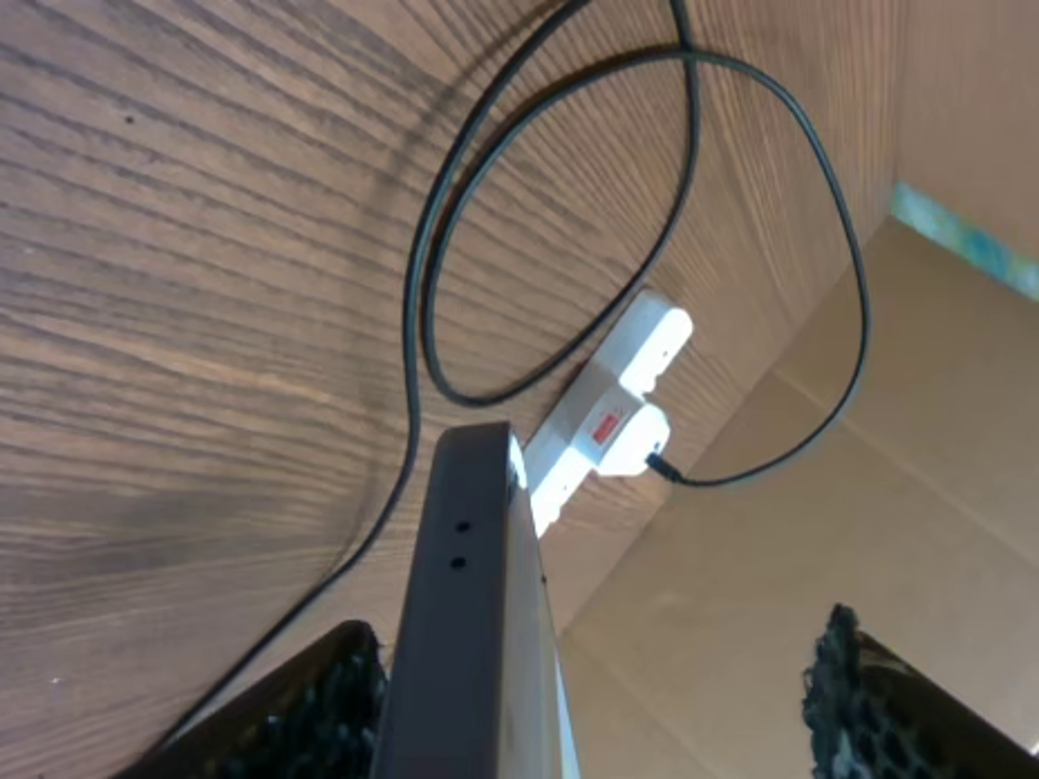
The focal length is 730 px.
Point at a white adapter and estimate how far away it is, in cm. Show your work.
Position in the image: (601, 433)
Edges: (566, 389), (651, 452)
Span in pixels = √((651 - 566)² + (452 - 389)²) = 106 px
Real span ≈ 6.3 cm
Distance = focal length · real span / span in pixels = 730 · 6.3 / 106 = 43.4 cm
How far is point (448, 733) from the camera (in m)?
0.074
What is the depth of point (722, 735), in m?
0.761
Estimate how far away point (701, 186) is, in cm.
41.6
